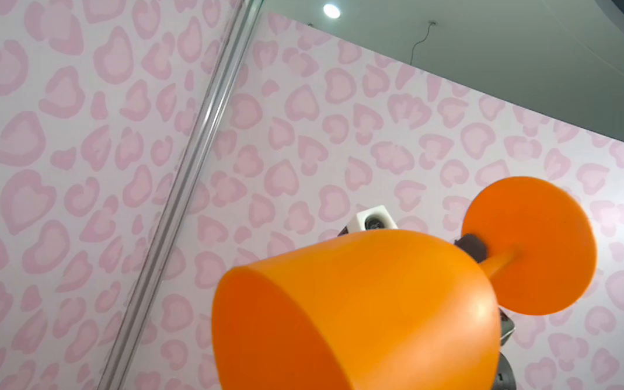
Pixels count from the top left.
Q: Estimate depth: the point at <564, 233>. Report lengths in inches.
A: Seen from the camera, the point at <564, 233> lies at a depth of 7.5 in.
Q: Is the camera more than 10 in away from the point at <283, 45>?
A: Yep
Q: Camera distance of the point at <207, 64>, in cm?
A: From the lens, the point at <207, 64> is about 81.9 cm away.
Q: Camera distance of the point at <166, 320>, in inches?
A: Looking through the camera, the point at <166, 320> is about 32.2 in away.
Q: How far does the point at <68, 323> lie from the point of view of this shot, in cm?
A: Along the camera's viewing axis, the point at <68, 323> is 65.8 cm out.
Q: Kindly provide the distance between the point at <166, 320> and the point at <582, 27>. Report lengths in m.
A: The vector from the point at <166, 320> to the point at <582, 27> has a length of 2.487 m.
